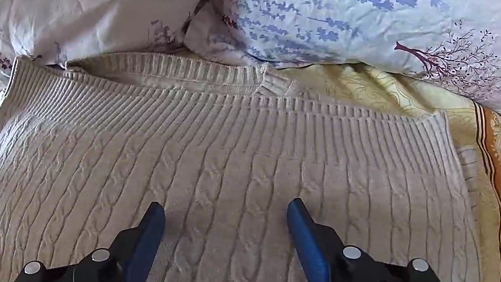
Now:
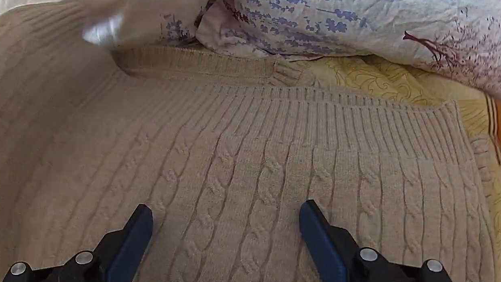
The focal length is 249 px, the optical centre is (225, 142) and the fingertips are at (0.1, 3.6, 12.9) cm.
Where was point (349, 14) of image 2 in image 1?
[341, 23]
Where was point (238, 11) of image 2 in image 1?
[227, 16]
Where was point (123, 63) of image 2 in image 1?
[108, 70]
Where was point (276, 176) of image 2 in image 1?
[264, 189]
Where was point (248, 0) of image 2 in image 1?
[238, 6]
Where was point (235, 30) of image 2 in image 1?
[224, 36]
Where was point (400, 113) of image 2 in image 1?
[388, 124]
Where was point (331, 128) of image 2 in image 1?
[319, 140]
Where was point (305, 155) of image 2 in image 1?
[293, 168]
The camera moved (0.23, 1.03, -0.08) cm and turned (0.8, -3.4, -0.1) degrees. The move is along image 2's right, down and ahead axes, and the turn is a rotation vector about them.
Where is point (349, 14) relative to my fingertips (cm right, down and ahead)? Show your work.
In image 1: (341, 23)
Lens distortion: too large to triangulate
Depth by eye ≈ 15.1 cm
Right of the camera ≈ 9.2 cm
Down from the camera ≈ -9.5 cm
Offset = (right, down, depth) − fingertips = (9.2, -9.5, 15.1) − (0.1, 3.6, 12.9) = (9.1, -13.1, 2.2) cm
If I closed now, would that point be between the fingertips? no
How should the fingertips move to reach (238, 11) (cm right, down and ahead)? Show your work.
In image 1: (227, 16)
Lens distortion: too large to triangulate
Depth by eye ≈ 20.9 cm
Right of the camera ≈ 1.2 cm
Down from the camera ≈ -12.2 cm
Offset = (right, down, depth) − fingertips = (1.2, -12.2, 20.9) − (0.1, 3.6, 12.9) = (1.1, -15.8, 8.0) cm
If I closed now, would that point be between the fingertips? no
